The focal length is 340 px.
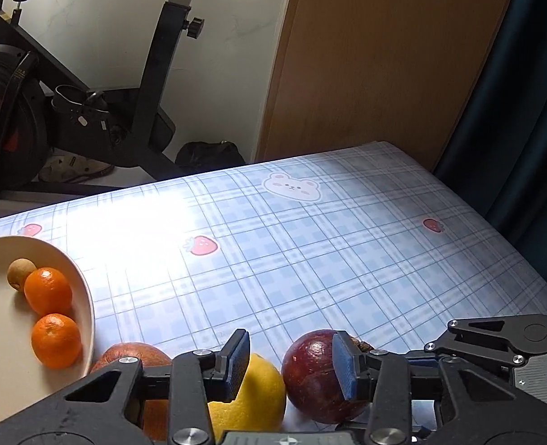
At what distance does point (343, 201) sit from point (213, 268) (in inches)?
6.83

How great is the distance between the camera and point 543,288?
0.327 m

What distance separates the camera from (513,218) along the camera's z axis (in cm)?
45.7

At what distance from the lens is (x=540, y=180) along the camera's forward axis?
0.403 meters

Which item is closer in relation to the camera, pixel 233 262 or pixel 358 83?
pixel 233 262

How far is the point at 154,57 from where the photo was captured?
0.709 metres

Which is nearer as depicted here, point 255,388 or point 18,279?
point 255,388

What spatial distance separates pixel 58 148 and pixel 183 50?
1.661 ft

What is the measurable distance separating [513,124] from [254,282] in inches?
18.60

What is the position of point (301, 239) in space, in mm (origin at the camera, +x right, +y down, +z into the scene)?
(26, 16, 315)

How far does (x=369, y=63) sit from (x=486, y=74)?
19.9 centimetres

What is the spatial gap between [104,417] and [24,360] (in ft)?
0.606

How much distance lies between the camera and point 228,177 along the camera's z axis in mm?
379

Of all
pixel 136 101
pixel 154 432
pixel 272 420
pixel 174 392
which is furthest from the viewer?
pixel 136 101

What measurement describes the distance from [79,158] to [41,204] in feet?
0.707

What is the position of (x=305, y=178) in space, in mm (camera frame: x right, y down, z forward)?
(38, -53, 397)

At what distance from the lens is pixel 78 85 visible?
720 millimetres

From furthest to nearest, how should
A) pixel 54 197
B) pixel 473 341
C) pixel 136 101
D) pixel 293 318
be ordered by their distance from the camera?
pixel 54 197 > pixel 136 101 > pixel 293 318 > pixel 473 341

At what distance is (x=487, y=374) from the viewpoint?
0.244 feet

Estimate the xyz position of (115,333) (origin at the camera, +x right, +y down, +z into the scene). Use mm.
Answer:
(-115, 77, 212)

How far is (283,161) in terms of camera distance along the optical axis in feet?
1.417

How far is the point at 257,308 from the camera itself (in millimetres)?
250

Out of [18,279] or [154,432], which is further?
[18,279]
